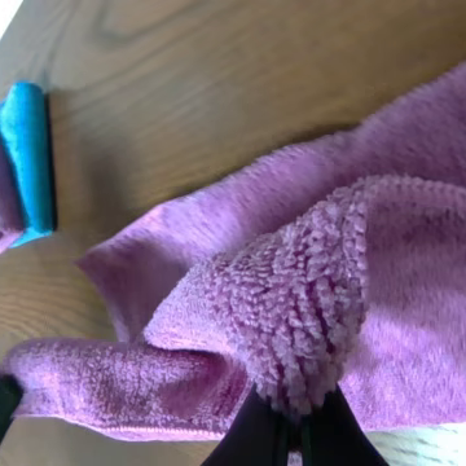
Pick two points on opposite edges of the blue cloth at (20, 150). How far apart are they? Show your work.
Real size ~ 14.0 cm
Endpoints: (12, 87), (33, 238)
Size in pixels = sqrt((33 - 12)**2 + (238 - 87)**2) = 152 px
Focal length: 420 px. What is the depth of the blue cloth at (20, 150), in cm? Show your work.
Distance from the camera = focal length * real size / size in pixels = 420 * 14.0 / 152 = 38.7 cm
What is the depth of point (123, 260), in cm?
27.3
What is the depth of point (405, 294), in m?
0.14
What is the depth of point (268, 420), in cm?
6.4
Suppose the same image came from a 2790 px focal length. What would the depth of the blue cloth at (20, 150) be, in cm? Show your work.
Distance from the camera = focal length * real size / size in pixels = 2790 * 14.0 / 152 = 257.0 cm
